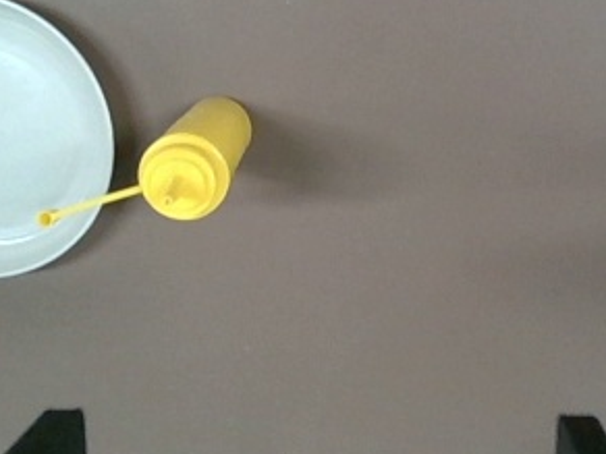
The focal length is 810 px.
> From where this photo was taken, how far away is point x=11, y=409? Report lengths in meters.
0.648 meters
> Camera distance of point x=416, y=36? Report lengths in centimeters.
53.0 centimeters
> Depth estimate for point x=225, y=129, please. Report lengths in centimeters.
46.9 centimeters
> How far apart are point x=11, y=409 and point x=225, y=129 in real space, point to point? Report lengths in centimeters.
31.5 centimeters
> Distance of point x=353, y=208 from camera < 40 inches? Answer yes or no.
yes
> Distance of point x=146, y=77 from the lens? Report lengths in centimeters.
55.9 centimeters
